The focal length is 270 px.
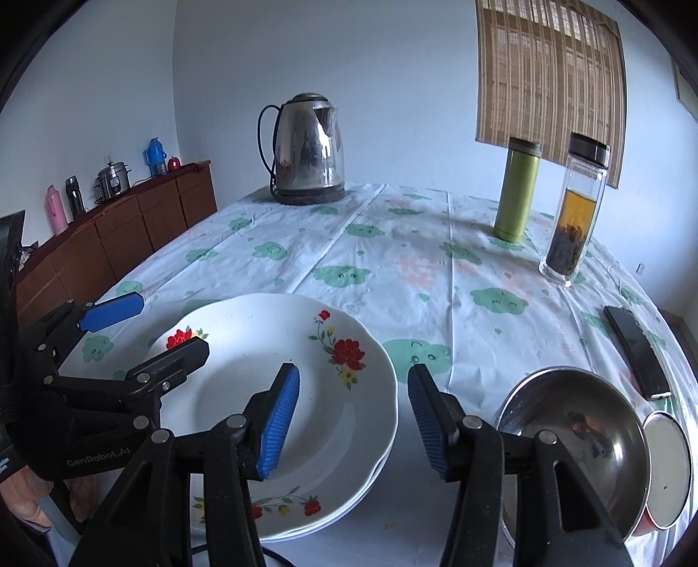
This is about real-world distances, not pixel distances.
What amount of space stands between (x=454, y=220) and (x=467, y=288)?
22.5cm

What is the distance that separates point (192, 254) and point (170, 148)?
244.4 centimetres

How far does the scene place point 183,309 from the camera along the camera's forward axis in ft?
0.843

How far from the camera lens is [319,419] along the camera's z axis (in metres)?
0.159

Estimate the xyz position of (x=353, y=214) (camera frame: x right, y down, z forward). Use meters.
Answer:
(0.003, -0.156, 0.471)

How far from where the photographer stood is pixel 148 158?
1.575 metres

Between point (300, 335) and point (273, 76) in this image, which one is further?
point (273, 76)

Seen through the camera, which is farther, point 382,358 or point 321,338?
point 321,338

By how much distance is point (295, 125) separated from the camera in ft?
1.501

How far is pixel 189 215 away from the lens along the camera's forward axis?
187.8 cm

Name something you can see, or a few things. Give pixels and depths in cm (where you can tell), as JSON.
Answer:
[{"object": "green flask", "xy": [517, 192], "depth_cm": 35.9}, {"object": "steel bowl", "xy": [572, 436]}, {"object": "wooden sideboard", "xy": [109, 236]}, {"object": "steel kettle", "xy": [308, 148], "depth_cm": 48.4}, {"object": "glass tea bottle", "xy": [572, 210]}]

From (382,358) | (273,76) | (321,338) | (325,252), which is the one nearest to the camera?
(382,358)

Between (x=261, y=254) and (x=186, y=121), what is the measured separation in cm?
249.9

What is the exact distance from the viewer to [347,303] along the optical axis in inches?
10.65

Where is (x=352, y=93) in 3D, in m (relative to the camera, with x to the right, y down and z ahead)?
(0.003, -1.327, 1.345)

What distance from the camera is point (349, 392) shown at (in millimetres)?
159

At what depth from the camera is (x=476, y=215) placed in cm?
49.9

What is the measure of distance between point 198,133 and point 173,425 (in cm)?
258.0
